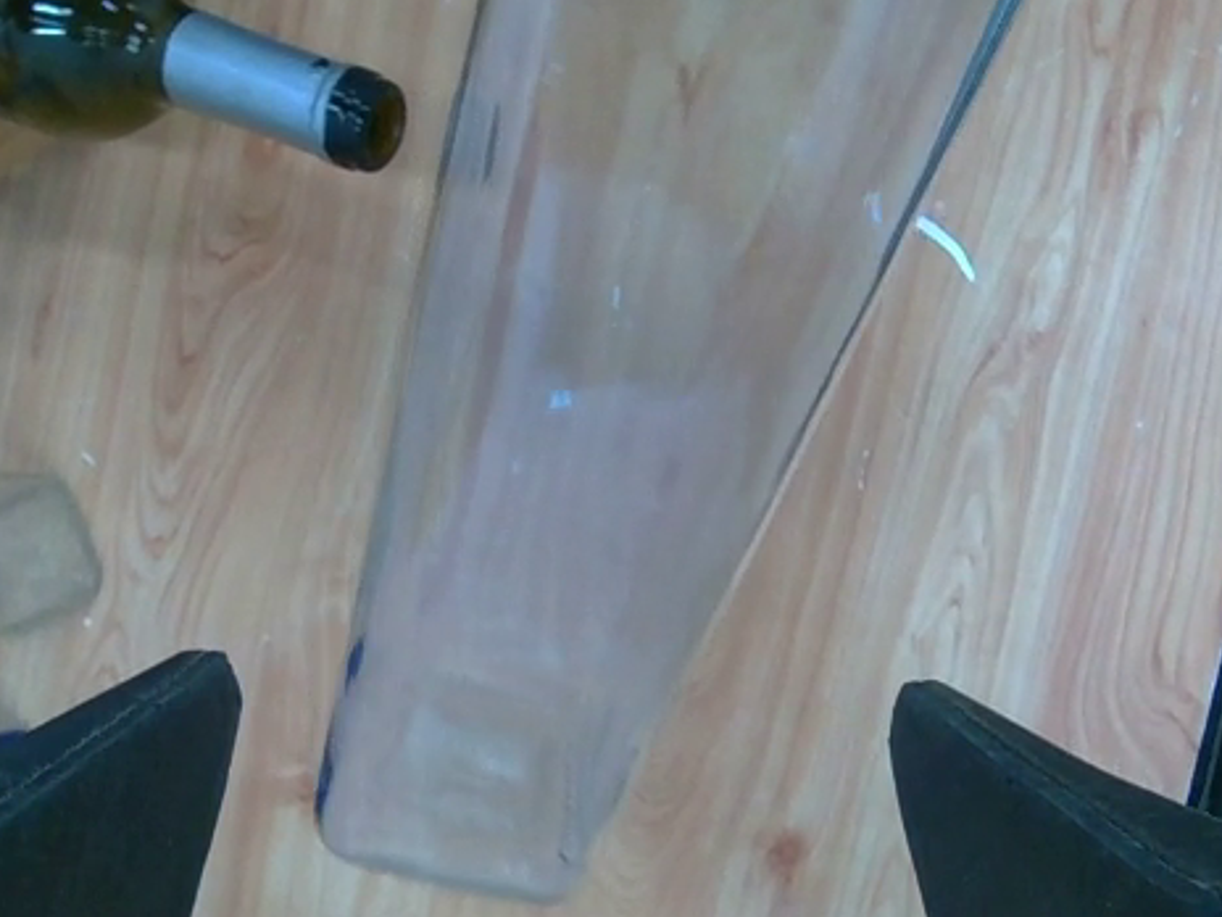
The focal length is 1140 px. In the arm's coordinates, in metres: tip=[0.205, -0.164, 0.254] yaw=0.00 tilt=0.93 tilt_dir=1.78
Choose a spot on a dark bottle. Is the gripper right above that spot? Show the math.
Dark bottle: at (53, 25)
Going straight down, the gripper lands at: (769, 628)
Gap right in the picture ≈ -0.198 m
Gap up in the picture ≈ 0.176 m
Picture right, in the arm's axes = (cos(yaw), sin(yaw)) = (cos(0.00), sin(0.00)) = (1.000, 0.000)
Picture up, in the arm's axes = (-sin(yaw), cos(yaw)) = (0.000, 1.000)
Move = gap right · picture right + gap up · picture up = -0.198 · (1.000, 0.000) + 0.176 · (0.000, 1.000) = (-0.198, 0.176) m
Goal = tip + move = (0.205, -0.164) + (-0.198, 0.176) = (0.007, 0.012) m
Distance to move = √((-0.198)² + 0.176²) = 0.265 m
Lined up (within 0.02 m)? 0.265 ≥ 0.02, so no
